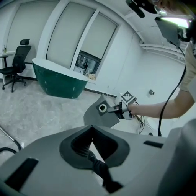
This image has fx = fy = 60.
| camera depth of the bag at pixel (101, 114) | 42.4 cm |
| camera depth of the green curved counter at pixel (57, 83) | 87.9 cm |
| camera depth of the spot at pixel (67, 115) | 87.7 cm |
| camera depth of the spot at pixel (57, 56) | 118.7 cm |
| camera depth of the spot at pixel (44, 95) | 91.9 cm |
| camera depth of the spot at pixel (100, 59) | 171.3 cm |
